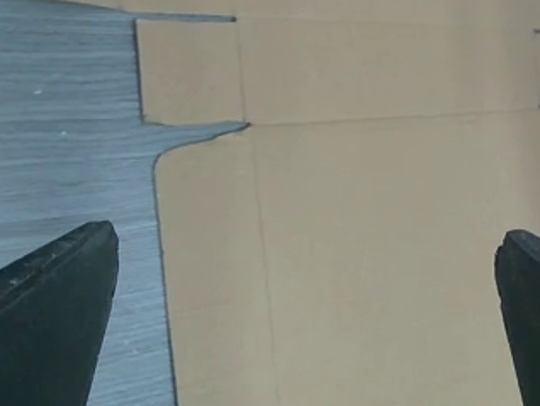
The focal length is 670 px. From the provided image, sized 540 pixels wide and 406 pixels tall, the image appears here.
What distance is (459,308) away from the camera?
0.454 metres

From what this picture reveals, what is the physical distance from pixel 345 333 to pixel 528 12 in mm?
283

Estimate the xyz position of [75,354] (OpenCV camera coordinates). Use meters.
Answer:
(-0.036, 0.028, 0.129)

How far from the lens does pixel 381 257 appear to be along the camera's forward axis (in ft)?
1.374

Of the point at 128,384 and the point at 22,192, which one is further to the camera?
the point at 128,384

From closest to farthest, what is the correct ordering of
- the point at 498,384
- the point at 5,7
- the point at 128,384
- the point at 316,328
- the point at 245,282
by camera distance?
the point at 5,7 → the point at 128,384 → the point at 245,282 → the point at 316,328 → the point at 498,384

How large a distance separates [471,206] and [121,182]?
0.248 m

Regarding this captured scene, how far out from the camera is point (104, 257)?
14.4cm

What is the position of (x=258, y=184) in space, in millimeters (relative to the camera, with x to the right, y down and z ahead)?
(-6, -11, 374)

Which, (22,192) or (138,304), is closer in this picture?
(22,192)

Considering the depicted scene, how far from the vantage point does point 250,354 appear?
37.3cm

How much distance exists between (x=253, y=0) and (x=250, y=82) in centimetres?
4.7

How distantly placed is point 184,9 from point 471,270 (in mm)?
263

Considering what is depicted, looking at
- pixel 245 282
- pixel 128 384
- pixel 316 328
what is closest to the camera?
pixel 128 384

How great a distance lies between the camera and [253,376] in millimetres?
375

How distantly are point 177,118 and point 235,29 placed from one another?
0.061 m

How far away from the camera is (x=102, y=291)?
144mm

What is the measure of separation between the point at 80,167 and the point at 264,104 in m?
0.108

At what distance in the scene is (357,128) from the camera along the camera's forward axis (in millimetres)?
408

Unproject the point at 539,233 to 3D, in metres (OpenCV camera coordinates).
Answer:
(0.204, 0.023, 0.496)

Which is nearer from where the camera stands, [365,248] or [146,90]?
[146,90]

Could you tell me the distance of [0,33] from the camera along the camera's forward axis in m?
0.305

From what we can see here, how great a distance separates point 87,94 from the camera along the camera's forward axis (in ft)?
1.068
